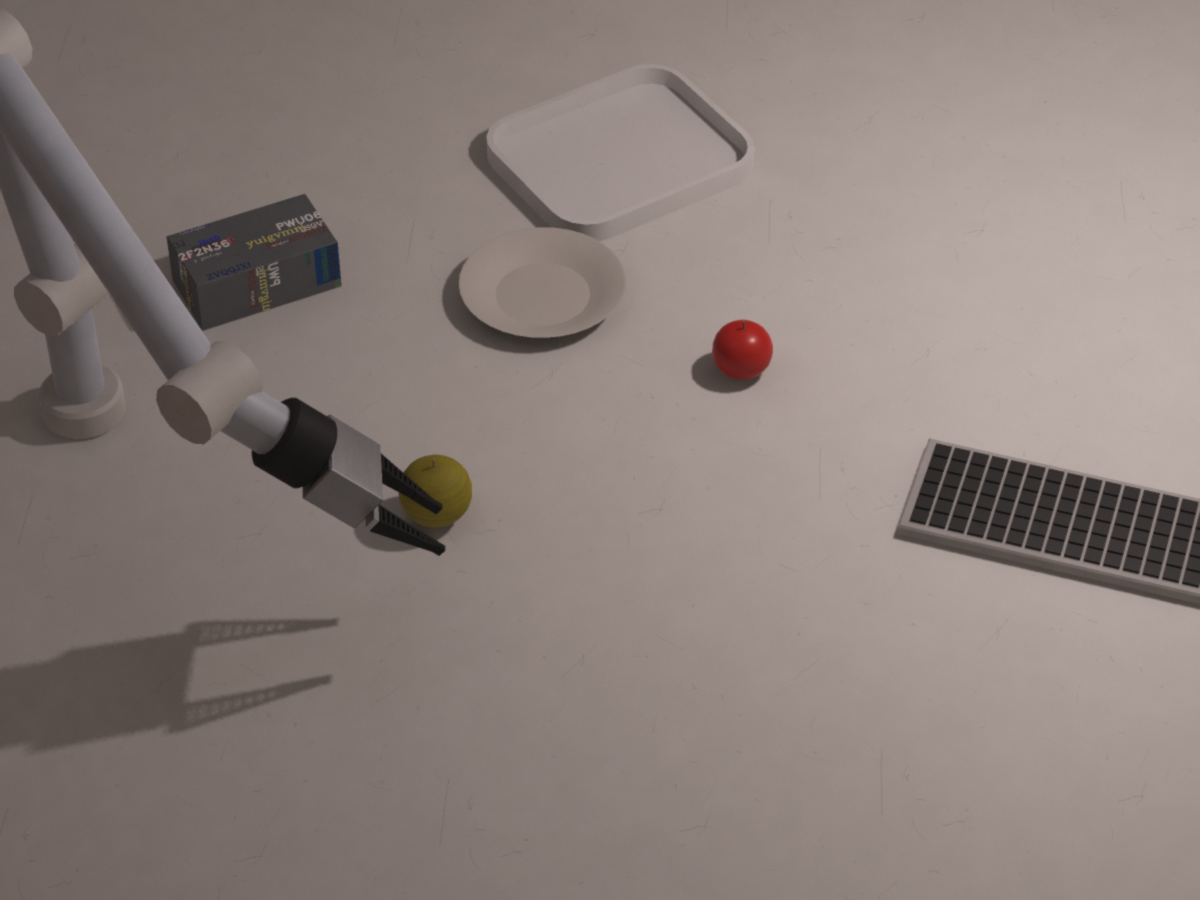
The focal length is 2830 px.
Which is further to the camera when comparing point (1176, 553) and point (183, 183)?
point (183, 183)

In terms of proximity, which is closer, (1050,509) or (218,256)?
(1050,509)

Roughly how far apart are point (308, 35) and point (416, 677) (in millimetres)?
1014

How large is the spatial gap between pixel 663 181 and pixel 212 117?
52.7cm

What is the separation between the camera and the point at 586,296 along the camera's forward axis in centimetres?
300.7

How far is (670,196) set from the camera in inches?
121.84

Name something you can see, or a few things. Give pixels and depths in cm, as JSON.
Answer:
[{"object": "box", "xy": [254, 261], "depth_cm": 295.8}]

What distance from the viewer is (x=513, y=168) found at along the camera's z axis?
10.257ft

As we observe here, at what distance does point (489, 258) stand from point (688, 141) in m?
0.31

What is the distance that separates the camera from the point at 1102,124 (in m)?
3.22

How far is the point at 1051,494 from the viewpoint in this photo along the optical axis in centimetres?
277.8

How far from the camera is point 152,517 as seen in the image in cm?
278.0

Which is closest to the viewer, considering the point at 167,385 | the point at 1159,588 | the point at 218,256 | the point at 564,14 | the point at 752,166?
the point at 167,385

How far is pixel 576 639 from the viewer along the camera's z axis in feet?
8.75

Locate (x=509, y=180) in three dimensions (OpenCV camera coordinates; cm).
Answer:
(-10.0, -29.9, 314.0)

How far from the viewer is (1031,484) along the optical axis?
2788 millimetres

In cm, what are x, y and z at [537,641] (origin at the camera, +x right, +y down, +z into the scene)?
(-5.9, 18.0, 266.4)

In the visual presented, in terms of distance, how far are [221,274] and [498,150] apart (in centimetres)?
37.9
